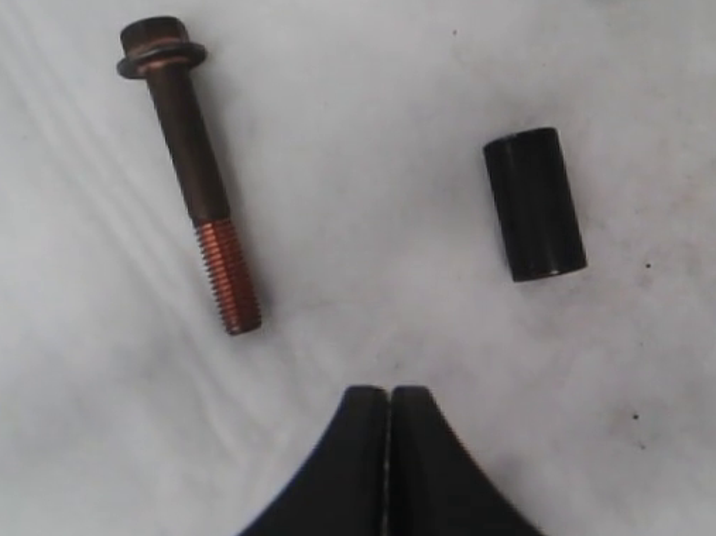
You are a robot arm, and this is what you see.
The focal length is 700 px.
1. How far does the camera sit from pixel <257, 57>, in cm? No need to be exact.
17
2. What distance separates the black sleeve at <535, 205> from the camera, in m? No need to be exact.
0.16
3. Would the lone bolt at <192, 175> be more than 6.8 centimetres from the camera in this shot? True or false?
True
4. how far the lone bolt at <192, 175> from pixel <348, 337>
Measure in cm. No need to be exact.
5
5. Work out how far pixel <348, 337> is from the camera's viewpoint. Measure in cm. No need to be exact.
17
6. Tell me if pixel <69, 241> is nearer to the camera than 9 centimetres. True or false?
False
